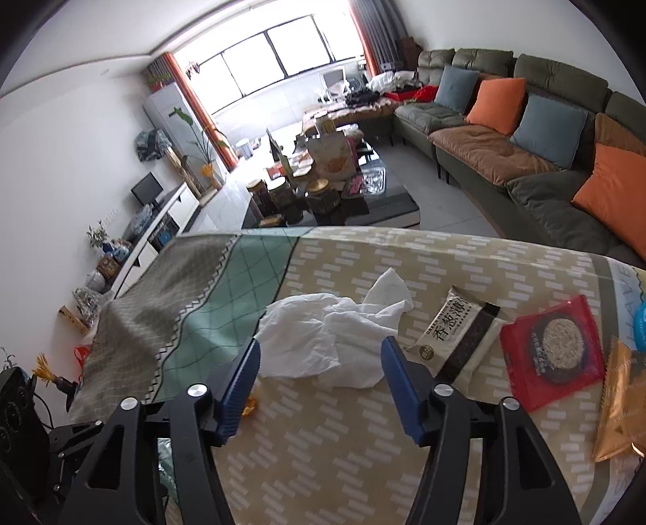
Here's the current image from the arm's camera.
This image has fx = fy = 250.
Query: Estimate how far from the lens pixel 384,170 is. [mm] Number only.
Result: 946
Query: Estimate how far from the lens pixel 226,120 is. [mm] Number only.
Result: 3714
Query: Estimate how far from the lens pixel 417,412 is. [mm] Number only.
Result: 66
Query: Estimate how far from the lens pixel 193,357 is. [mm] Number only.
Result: 191
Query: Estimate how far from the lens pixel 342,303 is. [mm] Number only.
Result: 160
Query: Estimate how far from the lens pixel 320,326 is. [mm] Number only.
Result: 150
